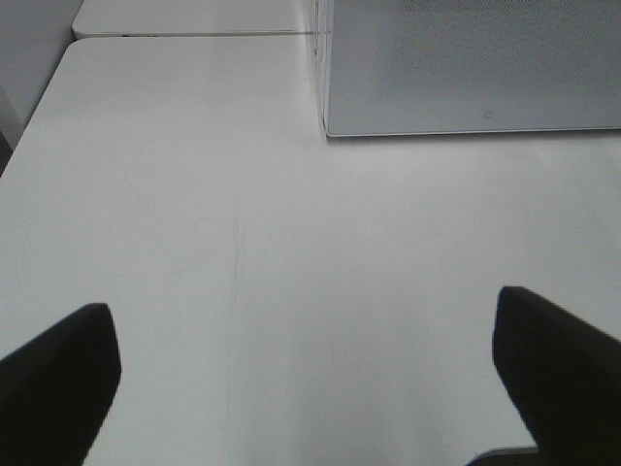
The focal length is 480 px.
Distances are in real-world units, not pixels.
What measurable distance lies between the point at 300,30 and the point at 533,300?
654 mm

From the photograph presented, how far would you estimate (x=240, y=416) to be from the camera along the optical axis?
1.145 feet

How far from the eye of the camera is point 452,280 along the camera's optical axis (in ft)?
1.386

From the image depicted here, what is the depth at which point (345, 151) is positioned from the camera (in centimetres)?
52.9

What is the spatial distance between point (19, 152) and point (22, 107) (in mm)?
65

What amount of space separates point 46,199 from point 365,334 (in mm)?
345

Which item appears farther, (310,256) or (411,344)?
(310,256)

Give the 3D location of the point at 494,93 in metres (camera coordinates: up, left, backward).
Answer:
(0.121, -0.190, -0.494)

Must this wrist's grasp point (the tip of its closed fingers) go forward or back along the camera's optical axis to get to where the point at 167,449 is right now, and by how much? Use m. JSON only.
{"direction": "forward", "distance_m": 0.214}

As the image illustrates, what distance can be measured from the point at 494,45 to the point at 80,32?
1.862 feet

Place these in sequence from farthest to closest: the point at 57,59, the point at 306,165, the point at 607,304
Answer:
the point at 57,59, the point at 306,165, the point at 607,304

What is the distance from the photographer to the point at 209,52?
26.02 inches

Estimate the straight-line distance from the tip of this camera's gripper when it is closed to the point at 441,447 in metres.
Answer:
0.267

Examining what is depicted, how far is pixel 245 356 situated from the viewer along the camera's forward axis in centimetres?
37.8

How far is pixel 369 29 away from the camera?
0.429 metres

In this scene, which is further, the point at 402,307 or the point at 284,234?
the point at 284,234

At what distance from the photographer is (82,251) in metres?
0.444

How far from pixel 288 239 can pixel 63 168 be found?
26.1 centimetres

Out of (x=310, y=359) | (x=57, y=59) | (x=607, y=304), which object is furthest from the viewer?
(x=57, y=59)

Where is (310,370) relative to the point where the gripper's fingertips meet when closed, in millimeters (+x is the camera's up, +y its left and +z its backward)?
(-90, -1, -249)

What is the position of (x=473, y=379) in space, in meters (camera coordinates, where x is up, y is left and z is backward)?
(-0.127, -0.125, -0.366)

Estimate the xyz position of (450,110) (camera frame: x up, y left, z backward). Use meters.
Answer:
(0.107, -0.150, -0.507)

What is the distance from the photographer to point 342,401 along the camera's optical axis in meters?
0.355

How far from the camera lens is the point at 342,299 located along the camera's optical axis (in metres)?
0.411

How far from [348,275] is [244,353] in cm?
11.3

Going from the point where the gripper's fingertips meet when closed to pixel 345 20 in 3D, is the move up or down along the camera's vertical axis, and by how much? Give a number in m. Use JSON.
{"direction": "up", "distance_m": 0.199}

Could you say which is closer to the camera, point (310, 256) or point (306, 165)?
point (310, 256)
